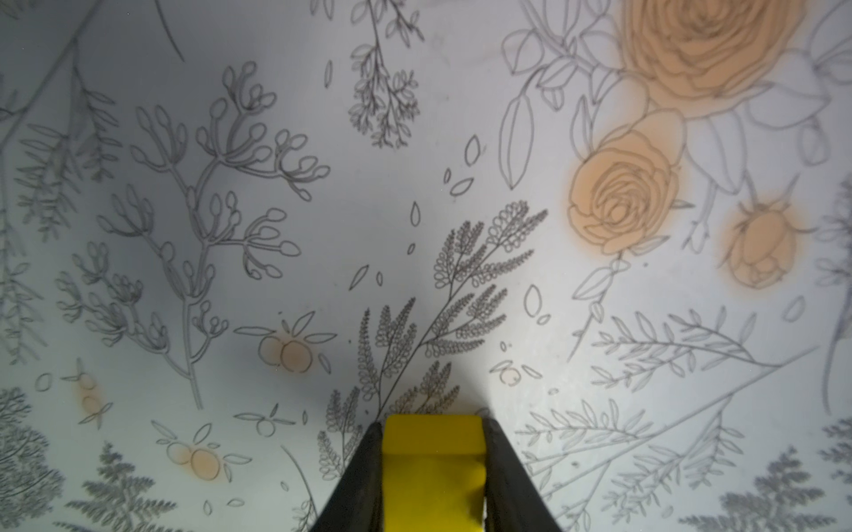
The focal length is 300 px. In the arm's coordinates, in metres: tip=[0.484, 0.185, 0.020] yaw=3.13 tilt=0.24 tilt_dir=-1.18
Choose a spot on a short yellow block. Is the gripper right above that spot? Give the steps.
Short yellow block: at (433, 460)
Where the gripper would land: (431, 438)
Error right in the picture ≈ 0.002 m
Error up in the picture ≈ 0.004 m
Picture right, in the arm's axes = (cos(yaw), sin(yaw)) = (cos(3.13), sin(3.13)) = (-1.000, 0.012)
Picture up, in the arm's axes = (-sin(yaw), cos(yaw)) = (-0.012, -1.000)
Move = error right * picture right + error up * picture up = 0.002 * (-1.000, 0.012) + 0.004 * (-0.012, -1.000) = (-0.002, -0.004) m
New position = tip + move = (0.484, 0.185) + (-0.002, -0.004) = (0.482, 0.181) m
Distance to move = sqrt((-0.002)^2 + (-0.004)^2) = 0.004 m
Lined up (within 0.02 m)? 0.004 < 0.02, so yes
